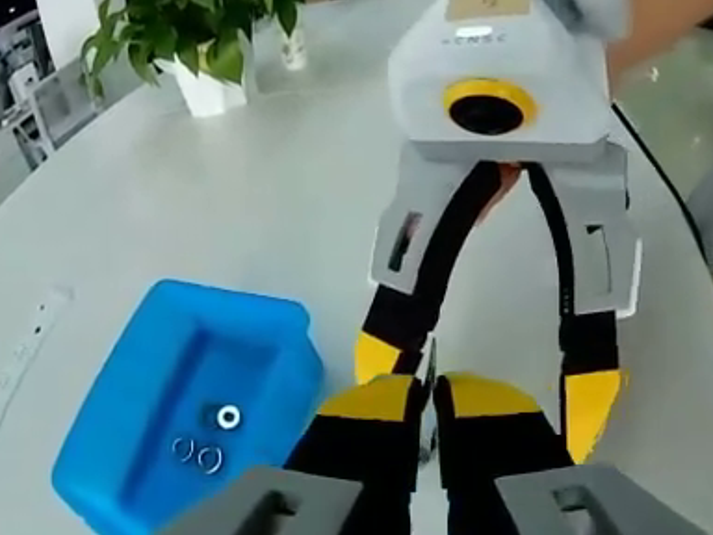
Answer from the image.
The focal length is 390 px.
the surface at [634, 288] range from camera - 0.111m
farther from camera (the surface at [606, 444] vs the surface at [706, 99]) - the surface at [706, 99]
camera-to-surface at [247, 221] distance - 0.361m
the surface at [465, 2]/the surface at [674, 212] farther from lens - the surface at [674, 212]
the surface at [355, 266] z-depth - 0.293m
